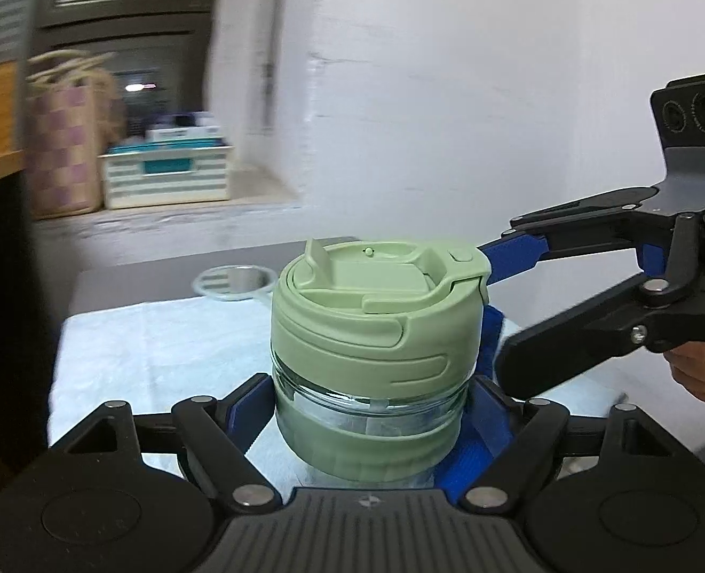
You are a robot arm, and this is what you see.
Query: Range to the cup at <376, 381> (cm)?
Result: 11cm
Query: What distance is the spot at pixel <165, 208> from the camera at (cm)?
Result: 53cm
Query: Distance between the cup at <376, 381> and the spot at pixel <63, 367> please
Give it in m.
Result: 0.28m
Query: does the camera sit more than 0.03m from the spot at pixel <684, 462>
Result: yes
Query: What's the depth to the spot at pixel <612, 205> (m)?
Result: 0.16m
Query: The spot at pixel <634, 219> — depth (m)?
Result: 0.14m
